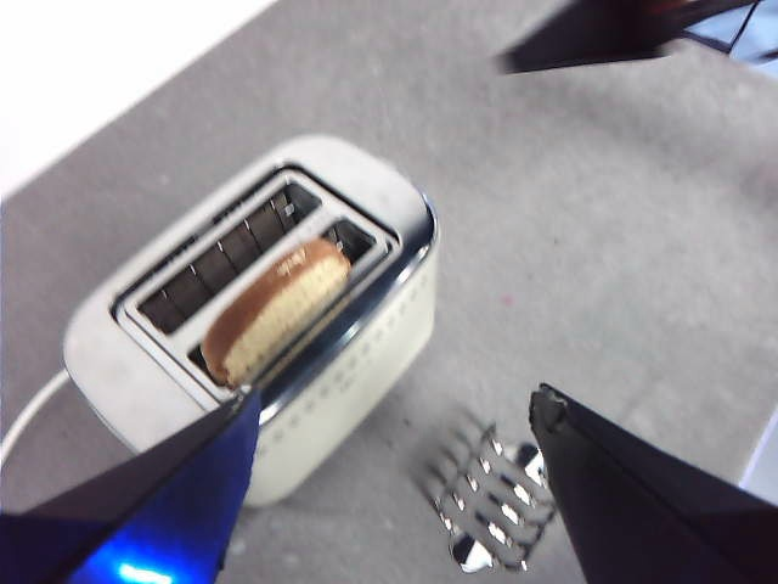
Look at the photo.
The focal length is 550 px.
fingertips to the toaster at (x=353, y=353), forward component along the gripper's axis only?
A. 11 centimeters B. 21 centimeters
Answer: B
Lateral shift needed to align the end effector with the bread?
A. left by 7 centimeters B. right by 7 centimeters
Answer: A
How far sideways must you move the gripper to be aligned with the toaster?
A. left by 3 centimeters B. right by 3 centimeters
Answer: A
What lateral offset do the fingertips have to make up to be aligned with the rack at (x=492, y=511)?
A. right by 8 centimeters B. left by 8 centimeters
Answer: A
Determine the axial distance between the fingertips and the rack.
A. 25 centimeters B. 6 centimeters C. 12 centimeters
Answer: A
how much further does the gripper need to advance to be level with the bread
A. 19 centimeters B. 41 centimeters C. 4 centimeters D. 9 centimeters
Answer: A
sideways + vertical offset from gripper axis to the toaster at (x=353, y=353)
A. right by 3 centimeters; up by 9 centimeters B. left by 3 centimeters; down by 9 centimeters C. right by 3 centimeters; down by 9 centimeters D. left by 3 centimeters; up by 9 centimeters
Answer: B
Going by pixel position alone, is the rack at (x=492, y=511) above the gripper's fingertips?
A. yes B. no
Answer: B
